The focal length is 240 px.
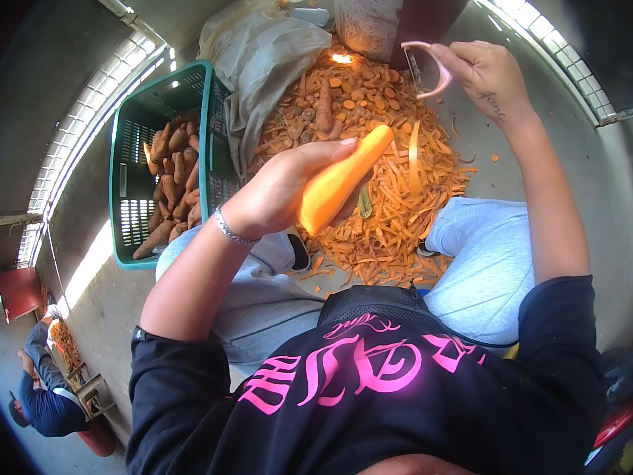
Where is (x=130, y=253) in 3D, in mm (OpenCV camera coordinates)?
(-525, 44, 536)

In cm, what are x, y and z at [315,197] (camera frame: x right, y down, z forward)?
(-0.1, -3.0, 17.9)

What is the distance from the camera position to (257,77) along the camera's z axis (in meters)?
0.496

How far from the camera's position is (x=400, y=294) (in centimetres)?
34.9

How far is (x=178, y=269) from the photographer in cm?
21.8

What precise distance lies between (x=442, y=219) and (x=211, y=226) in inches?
22.10

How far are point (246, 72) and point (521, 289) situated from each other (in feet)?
2.440

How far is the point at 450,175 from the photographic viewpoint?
65.2 cm

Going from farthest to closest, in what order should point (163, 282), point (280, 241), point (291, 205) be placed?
point (280, 241)
point (163, 282)
point (291, 205)

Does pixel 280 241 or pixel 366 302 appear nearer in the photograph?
pixel 366 302

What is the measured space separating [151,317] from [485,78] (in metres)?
0.437

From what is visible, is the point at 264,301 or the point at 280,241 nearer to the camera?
the point at 264,301

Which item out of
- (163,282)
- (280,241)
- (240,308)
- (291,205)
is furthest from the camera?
(280,241)

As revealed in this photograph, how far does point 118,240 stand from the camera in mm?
505

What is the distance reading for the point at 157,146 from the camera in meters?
0.587

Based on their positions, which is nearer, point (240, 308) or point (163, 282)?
point (163, 282)

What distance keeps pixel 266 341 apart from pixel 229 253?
0.614 ft

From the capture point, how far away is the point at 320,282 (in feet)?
2.492

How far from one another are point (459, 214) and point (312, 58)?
582 mm

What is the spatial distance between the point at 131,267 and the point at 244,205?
0.530 m

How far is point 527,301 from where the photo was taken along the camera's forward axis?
0.714ft

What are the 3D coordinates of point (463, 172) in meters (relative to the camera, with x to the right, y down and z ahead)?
(0.478, -0.215, 0.671)

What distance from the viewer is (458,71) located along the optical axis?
16.8 centimetres
